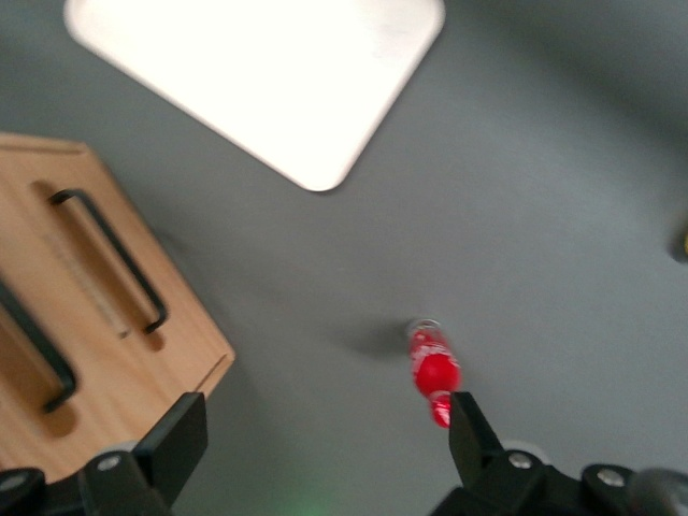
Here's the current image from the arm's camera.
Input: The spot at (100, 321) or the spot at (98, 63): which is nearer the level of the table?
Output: spot at (98, 63)
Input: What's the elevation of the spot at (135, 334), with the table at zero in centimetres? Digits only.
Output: 14.8
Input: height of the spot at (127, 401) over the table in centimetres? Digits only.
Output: 21.2
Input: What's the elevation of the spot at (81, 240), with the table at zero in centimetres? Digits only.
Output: 13.0
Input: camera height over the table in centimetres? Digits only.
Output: 53.7
